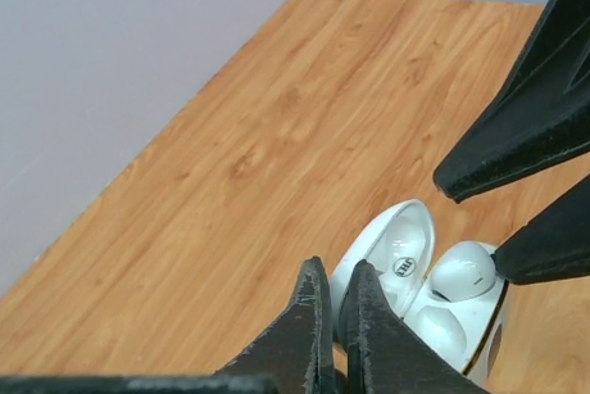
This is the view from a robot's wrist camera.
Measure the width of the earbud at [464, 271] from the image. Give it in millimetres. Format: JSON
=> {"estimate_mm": 17}
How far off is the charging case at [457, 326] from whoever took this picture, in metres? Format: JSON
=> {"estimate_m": 0.140}
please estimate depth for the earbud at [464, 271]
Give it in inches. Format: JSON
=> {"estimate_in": 5.8}
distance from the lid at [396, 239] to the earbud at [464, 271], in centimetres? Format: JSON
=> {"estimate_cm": 2.2}
